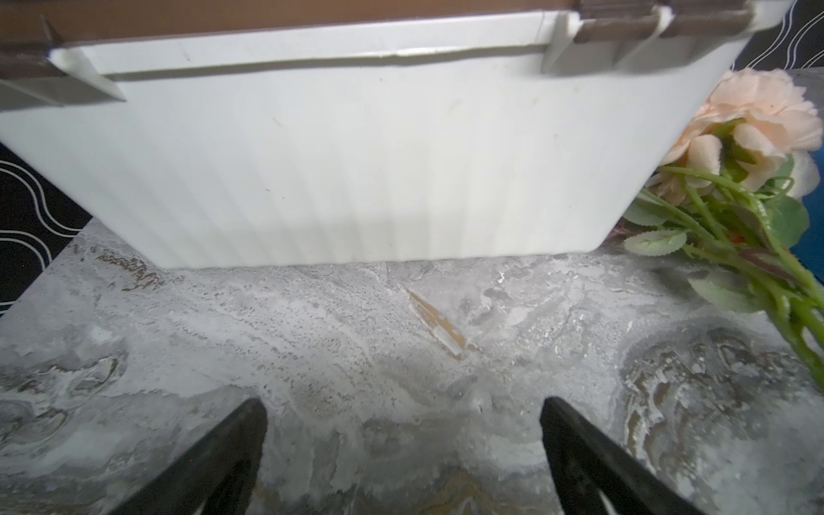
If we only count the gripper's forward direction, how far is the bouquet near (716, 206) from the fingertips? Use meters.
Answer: 0.089 meters along the approach axis.
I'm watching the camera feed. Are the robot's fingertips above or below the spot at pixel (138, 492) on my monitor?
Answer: The robot's fingertips appear above the spot at pixel (138, 492) in the picture.
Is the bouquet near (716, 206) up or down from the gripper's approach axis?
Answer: It's up.
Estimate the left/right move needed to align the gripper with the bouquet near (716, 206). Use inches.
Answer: 6.8 inches to the right, approximately.
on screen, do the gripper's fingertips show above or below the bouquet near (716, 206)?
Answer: In the picture, the gripper's fingertips are below the bouquet near (716, 206).
